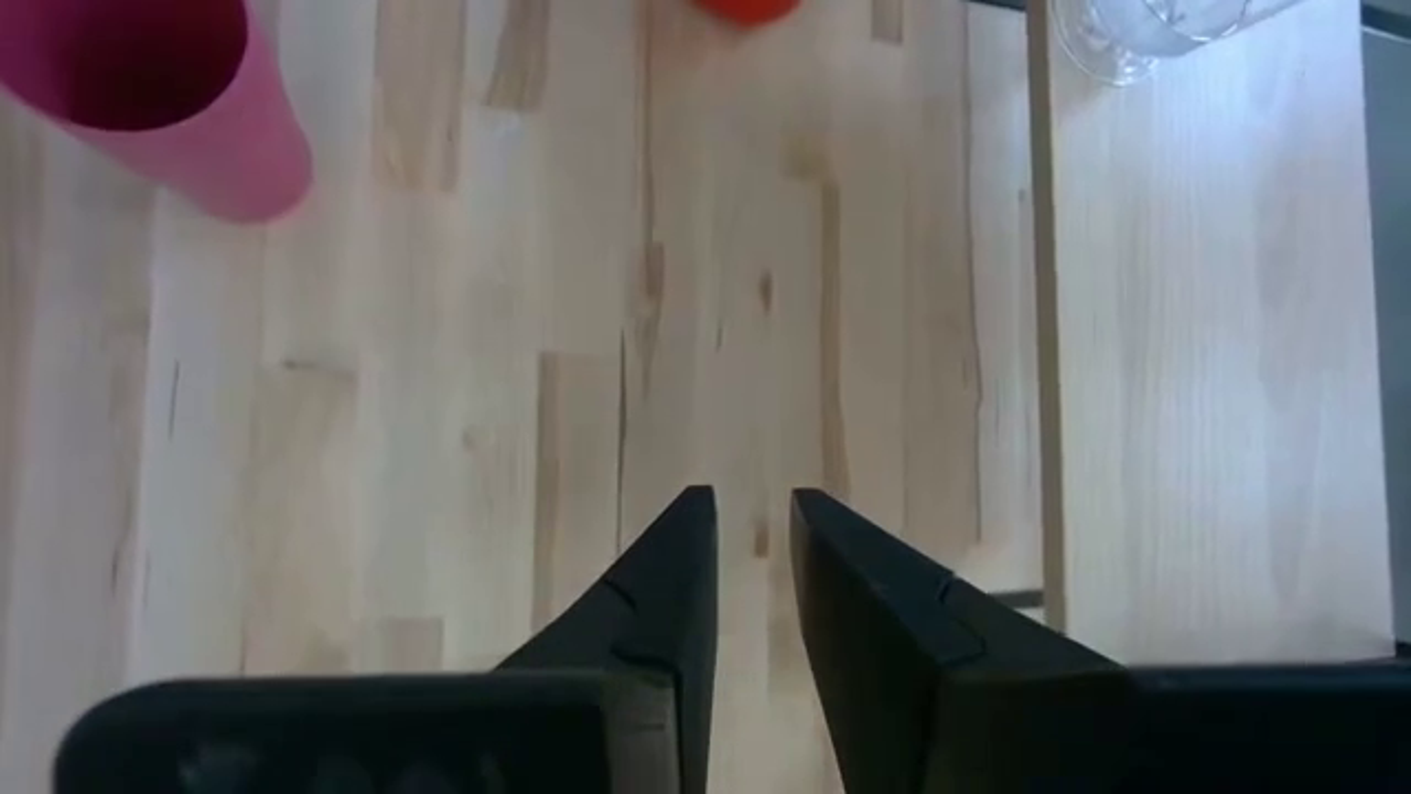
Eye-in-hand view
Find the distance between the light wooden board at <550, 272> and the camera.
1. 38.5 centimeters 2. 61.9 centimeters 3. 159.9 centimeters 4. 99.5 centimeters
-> 1
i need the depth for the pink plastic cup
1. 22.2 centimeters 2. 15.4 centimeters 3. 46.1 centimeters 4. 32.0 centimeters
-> 4
